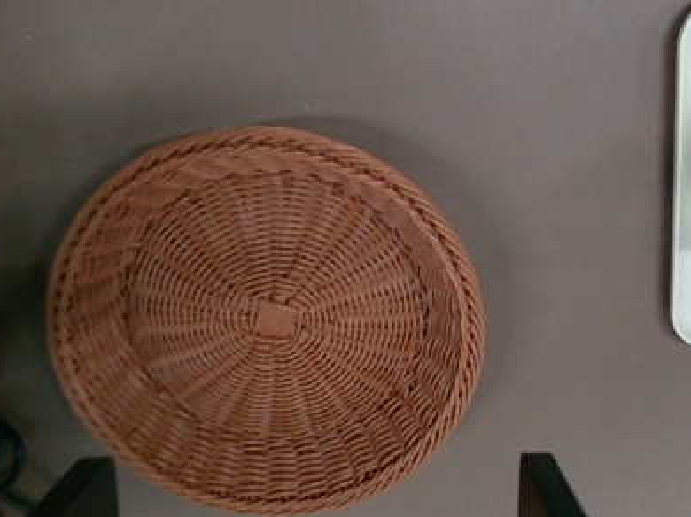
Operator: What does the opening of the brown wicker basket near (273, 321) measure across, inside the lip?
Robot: 27.2 cm
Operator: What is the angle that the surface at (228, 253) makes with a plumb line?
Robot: 85°
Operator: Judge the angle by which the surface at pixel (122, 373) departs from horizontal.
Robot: 57°
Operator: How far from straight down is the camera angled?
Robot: 22°
